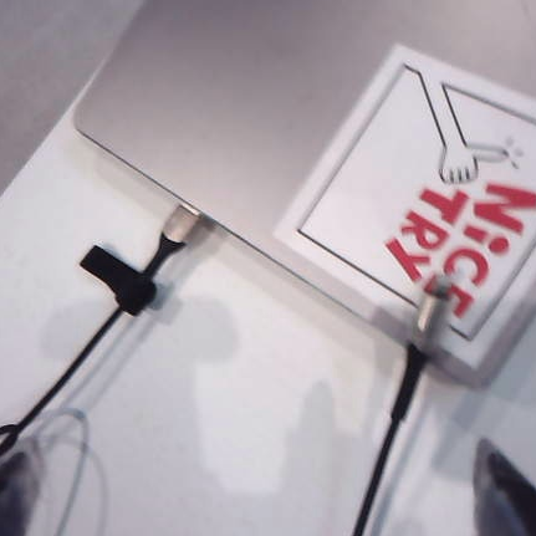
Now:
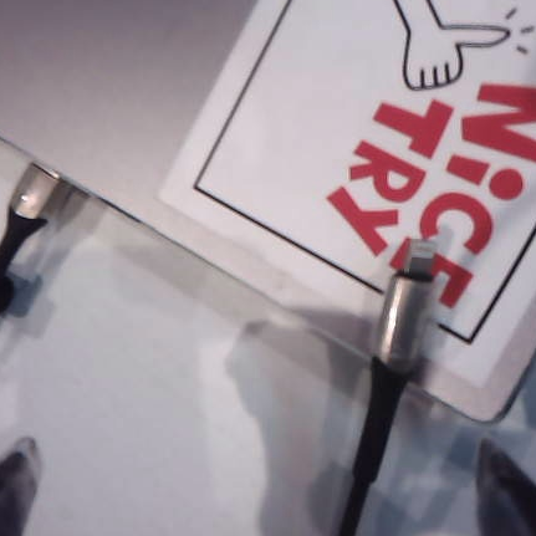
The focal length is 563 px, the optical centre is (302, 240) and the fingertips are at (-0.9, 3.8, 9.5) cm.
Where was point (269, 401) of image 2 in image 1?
[332, 370]
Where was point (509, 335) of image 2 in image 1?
[495, 337]
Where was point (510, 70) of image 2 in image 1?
[506, 176]
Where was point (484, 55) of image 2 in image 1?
[491, 166]
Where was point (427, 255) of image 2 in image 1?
[447, 285]
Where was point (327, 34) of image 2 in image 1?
[392, 142]
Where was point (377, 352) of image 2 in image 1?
[412, 340]
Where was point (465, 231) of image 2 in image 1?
[472, 272]
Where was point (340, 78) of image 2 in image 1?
[398, 170]
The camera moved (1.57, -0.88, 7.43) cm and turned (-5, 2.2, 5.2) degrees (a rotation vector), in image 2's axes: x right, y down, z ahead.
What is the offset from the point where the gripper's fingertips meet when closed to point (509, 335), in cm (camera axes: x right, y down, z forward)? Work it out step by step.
Match in image 1: (495, 337)
Lens distortion: small
With the camera's turn undone = (495, 337) rotated by (5, -2.2, -5.2) degrees = (475, 270)
Shift in y = 270 - 335 = -65 px
Pixels from centre = 270 - 240 = 30 px
Depth = (focal length * move down - pixels from centre * move ahead) / shift = (563 * (-0.88) - 30 * 7.43) / (-65) = (-495.44 - 222.9) / (-65) = -718.34 / (-65) = 11.1 cm
Right of the camera = (x - centre x) * depth / focal length = (509 - 302) * 11.1 / 563 = 4.1 cm
Down from the camera = (y - centre y) * depth / focal length = (335 - 240) * 11.1 / 563 = 1.9 cm
From the fingertips = (right, down, depth) - fingertips = (4.1, 1.9, 11.1) - (-0.9, 3.8, 9.5) = (5.0, -1.9, 1.6) cm
Between the fingers? no
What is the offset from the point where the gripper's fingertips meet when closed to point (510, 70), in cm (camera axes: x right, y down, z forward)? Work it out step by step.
Match in image 1: (506, 176)
Lens distortion: small
With the camera's turn undone = (506, 176) rotated by (5, -2.2, -5.2) degrees = (476, 109)
Shift in y = 109 - 70 = 39 px
Pixels from centre = 109 - 240 = -131 px
Depth = (focal length * move down - pixels from centre * move ahead) / shift = (563 * (-0.88) - (-131) * 7.43) / 39 = (-495.44 - (-973.33)) / 39 = 477.89 / 39 = 12.3 cm
Right of the camera = (x - centre x) * depth / focal length = (510 - 302) * 12.3 / 563 = 4.5 cm
Down from the camera = (y - centre y) * depth / focal length = (70 - 240) * 12.3 / 563 = -3.7 cm
From the fingertips = (right, down, depth) - fingertips = (4.5, -3.7, 12.3) - (-0.9, 3.8, 9.5) = (5.4, -7.5, 2.8) cm
Between the fingers? no
